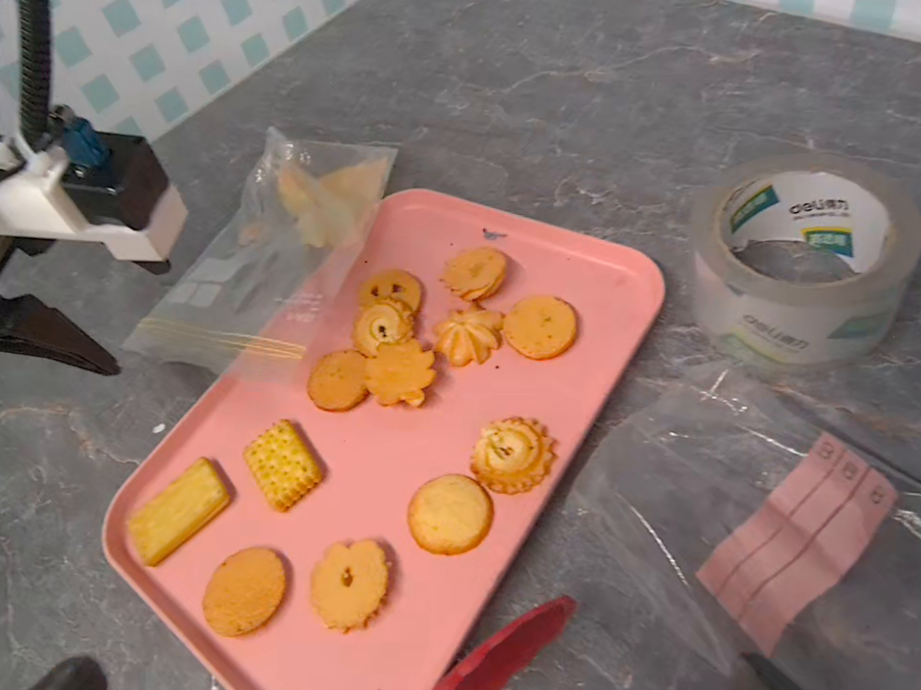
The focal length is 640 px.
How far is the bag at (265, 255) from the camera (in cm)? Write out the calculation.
Real span ≈ 19.7 cm
Edges: (203, 366), (330, 143)
Span in pixels = √((330 - 203)² + (366 - 143)²) = 257 px
Depth = focal length × real span / span in pixels = 640 × 19.7 / 257 = 49.1 cm
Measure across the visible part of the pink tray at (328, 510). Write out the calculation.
Real span ≈ 31.0 cm
Edges: (217, 678), (522, 218)
Span in pixels = √((522 - 217)² + (678 - 218)²) = 552 px
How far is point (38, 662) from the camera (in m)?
0.343
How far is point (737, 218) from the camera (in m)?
0.358
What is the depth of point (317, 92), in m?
0.636
